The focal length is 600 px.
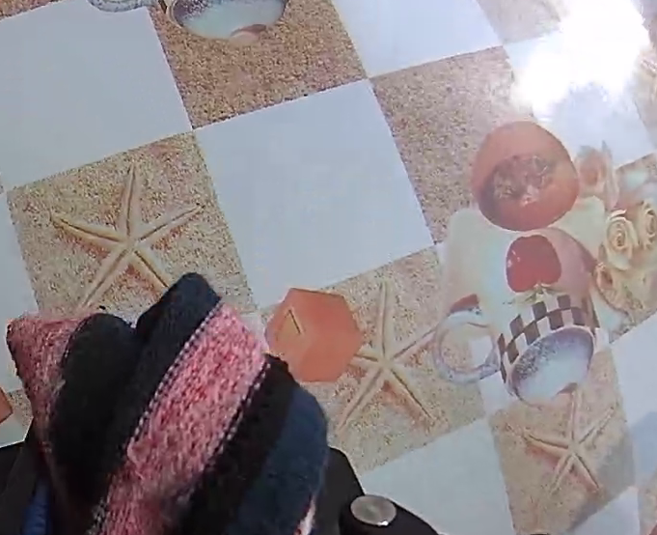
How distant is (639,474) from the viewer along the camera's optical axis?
224mm

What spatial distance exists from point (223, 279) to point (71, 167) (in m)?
0.06

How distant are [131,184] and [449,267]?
0.11 m

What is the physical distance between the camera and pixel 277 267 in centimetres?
18.9

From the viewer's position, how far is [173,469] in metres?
0.07

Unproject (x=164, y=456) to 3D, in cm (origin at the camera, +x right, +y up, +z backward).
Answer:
(-2.0, -2.4, -7.1)

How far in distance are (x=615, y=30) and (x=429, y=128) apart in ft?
0.42

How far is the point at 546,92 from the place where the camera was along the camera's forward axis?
0.23m

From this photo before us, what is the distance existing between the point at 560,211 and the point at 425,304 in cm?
7.1

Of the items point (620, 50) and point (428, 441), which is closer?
point (428, 441)

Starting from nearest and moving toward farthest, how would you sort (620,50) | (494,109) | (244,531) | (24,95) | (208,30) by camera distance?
(244,531) < (24,95) < (208,30) < (494,109) < (620,50)

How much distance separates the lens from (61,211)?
6.77 inches

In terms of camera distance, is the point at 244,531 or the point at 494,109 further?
the point at 494,109

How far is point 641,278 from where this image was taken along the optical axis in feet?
0.76

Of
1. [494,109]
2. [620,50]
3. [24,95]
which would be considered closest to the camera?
[24,95]

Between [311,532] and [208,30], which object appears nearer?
[311,532]

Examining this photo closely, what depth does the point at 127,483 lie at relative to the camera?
0.230 ft

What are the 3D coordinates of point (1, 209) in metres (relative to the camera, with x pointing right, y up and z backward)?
(-0.102, 0.019, -0.166)

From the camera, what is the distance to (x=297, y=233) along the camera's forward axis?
19.2cm

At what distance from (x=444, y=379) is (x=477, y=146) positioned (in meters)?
0.08

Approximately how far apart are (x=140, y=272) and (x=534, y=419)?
0.500ft

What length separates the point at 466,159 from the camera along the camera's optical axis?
0.698 ft

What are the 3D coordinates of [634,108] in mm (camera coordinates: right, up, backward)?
(147, 69, -243)
